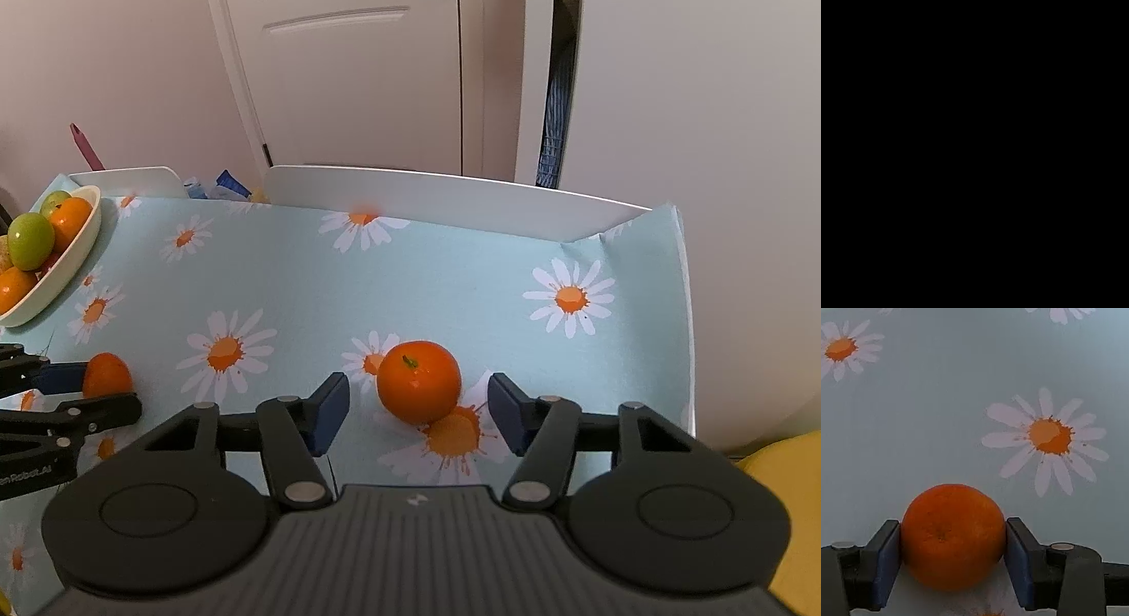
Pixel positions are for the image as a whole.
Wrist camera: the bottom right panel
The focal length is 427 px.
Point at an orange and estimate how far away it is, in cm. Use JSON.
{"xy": [953, 534], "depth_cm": 13.4}
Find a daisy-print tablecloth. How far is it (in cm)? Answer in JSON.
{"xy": [902, 403], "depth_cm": 22.2}
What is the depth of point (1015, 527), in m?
0.133
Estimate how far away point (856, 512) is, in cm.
17.9
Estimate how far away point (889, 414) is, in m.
0.217
